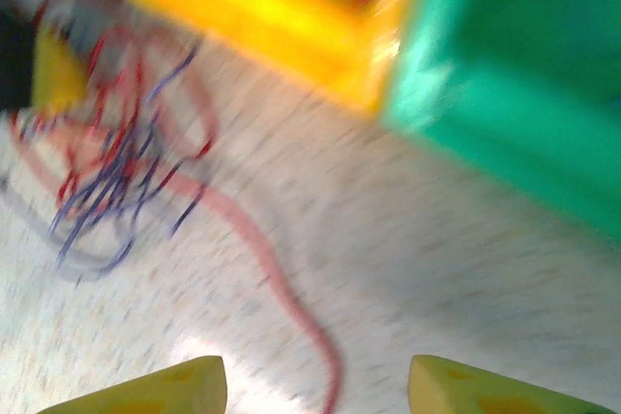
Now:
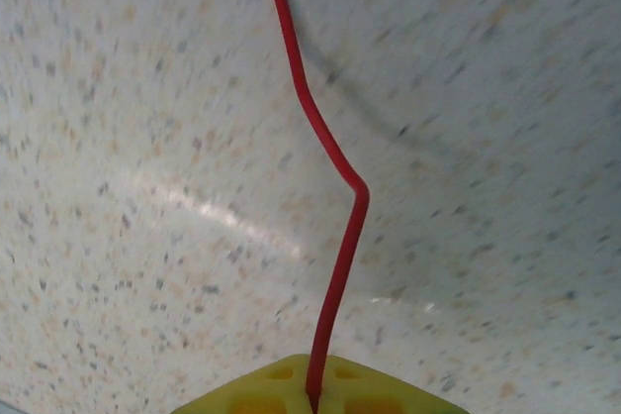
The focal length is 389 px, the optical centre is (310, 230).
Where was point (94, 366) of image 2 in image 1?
out of view
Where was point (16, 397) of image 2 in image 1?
out of view
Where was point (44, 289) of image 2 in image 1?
out of view
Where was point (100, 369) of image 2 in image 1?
out of view
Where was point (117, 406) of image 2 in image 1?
out of view
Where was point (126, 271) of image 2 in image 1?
out of view
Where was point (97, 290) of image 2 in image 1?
out of view
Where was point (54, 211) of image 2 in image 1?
out of view
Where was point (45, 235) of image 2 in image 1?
out of view
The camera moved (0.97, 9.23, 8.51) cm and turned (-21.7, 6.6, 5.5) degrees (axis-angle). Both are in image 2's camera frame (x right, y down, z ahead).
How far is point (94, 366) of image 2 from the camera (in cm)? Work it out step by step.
Same point in image 1: out of view, so can't triangulate
Depth ~ 14.5 cm
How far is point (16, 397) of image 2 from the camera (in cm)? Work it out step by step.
Same point in image 1: out of view, so can't triangulate
Depth ~ 16.0 cm
